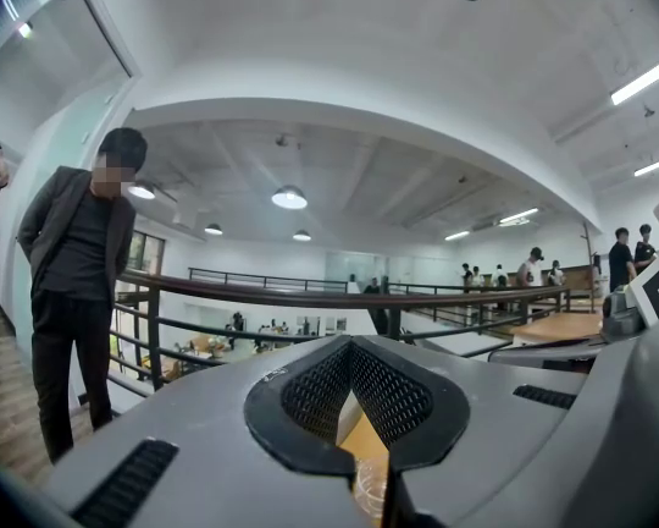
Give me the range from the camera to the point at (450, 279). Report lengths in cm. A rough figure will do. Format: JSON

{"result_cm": 596}

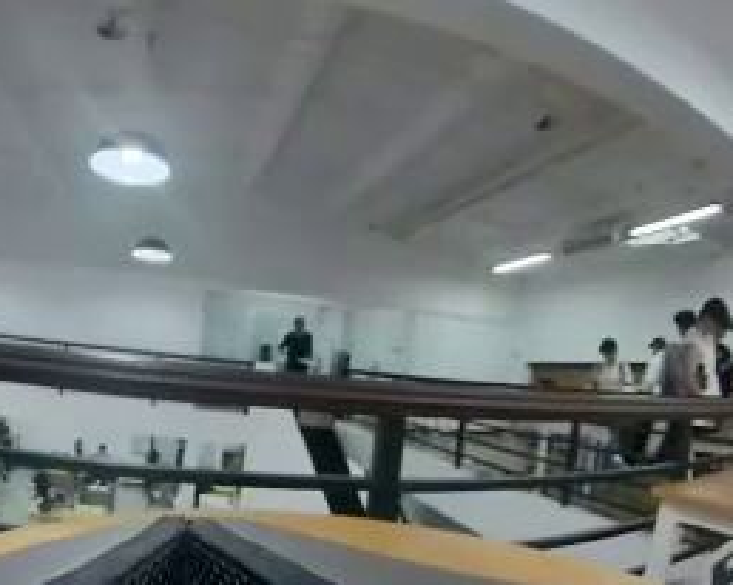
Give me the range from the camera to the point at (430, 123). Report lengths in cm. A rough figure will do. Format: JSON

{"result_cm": 429}

